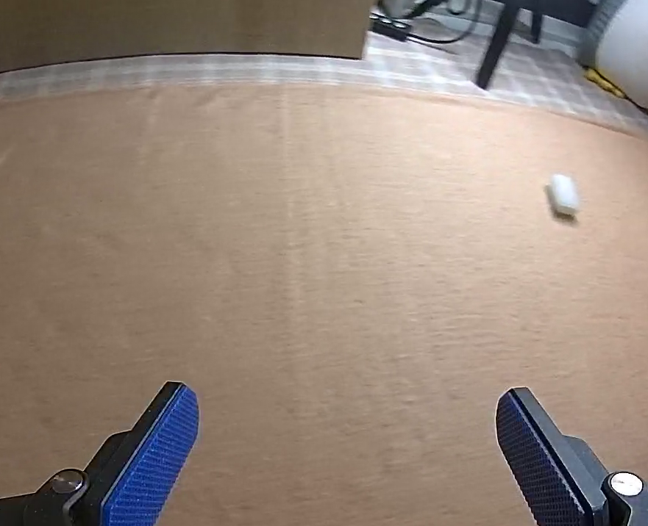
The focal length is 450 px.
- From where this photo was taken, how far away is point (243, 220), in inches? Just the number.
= 10.1
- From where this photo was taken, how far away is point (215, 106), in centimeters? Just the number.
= 31.1
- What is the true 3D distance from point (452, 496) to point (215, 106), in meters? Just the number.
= 0.291
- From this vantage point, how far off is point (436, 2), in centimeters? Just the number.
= 41.6
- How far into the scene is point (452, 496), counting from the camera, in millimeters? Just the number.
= 183
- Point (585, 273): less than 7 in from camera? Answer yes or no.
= no
